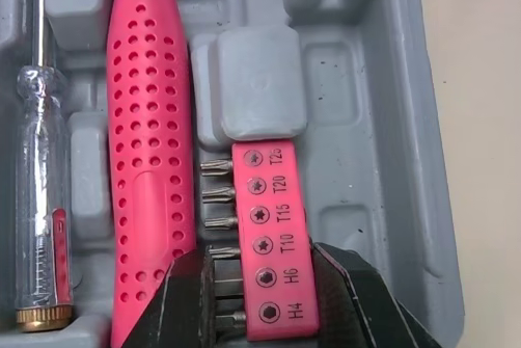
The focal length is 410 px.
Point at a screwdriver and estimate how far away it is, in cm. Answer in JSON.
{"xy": [43, 191], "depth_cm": 10.5}
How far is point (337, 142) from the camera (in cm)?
10.8
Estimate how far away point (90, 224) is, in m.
0.106
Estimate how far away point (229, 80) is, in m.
0.100
